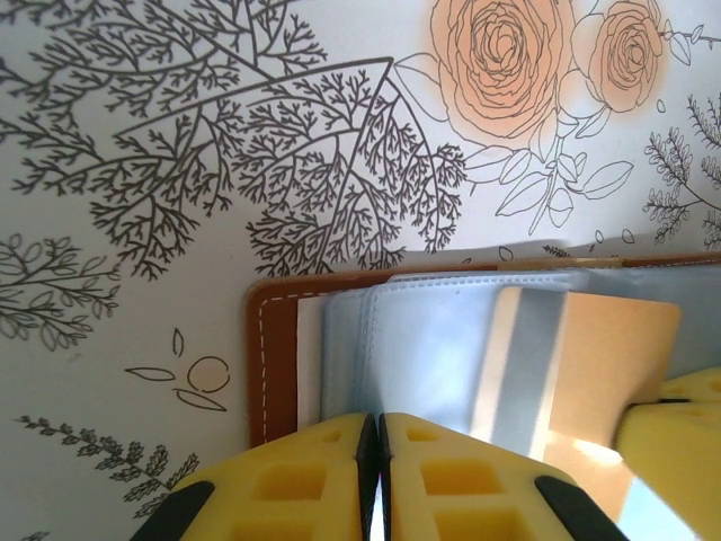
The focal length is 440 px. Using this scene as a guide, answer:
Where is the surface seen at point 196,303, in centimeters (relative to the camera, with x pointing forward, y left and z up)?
(7.6, 2.9, -0.6)

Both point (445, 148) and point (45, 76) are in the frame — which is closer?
point (45, 76)

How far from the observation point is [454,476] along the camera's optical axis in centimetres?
7.0

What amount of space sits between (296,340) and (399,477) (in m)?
0.032

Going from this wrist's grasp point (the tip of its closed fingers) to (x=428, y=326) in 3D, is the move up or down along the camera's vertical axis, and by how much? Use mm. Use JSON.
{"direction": "up", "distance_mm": 23}

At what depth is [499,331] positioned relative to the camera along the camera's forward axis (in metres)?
0.100

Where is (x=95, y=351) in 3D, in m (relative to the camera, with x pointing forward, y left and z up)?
(0.071, 0.044, -0.013)

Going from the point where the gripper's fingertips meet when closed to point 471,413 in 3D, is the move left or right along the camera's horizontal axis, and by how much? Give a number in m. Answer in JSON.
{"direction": "right", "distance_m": 0.023}

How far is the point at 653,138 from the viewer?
0.123m

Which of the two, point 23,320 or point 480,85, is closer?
point 23,320

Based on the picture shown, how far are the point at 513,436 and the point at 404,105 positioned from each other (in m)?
0.082

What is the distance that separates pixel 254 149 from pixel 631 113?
102mm

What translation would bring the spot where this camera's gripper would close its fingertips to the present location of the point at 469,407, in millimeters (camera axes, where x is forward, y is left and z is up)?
(8, -22, 3)

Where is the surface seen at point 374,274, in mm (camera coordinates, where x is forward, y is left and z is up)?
(90, -2, -1)

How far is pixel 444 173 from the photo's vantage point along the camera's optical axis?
0.308 ft

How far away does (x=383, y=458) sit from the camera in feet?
0.237

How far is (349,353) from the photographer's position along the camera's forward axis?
0.087 meters

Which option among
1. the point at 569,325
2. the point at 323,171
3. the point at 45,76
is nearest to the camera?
the point at 45,76

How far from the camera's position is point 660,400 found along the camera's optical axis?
4.64 inches

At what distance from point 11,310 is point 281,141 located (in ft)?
0.161

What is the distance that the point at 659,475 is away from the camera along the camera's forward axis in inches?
4.20

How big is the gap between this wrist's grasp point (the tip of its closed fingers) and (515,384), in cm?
3.7

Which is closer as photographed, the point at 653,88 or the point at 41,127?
the point at 41,127

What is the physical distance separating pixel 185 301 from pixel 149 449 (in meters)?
0.028

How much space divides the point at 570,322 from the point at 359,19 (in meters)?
0.082

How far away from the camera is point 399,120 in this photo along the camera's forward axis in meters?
0.086

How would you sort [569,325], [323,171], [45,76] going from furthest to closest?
1. [569,325]
2. [323,171]
3. [45,76]
